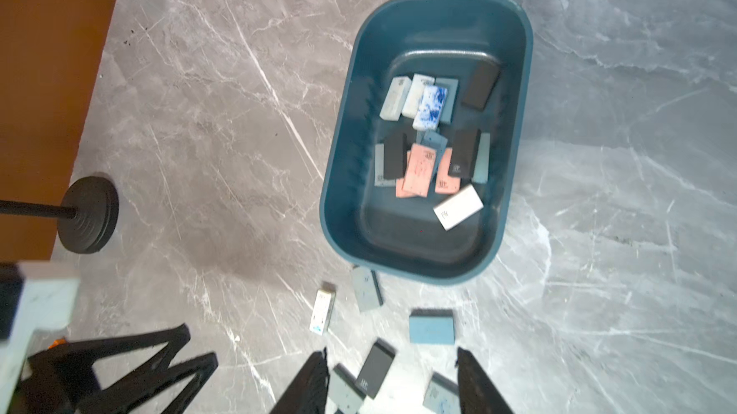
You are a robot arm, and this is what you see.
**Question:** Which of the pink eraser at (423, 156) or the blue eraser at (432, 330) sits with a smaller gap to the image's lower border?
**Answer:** The blue eraser

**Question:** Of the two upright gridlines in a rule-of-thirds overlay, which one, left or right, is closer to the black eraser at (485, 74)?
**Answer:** Right

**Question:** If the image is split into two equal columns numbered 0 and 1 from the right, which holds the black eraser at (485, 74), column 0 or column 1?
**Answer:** Column 0

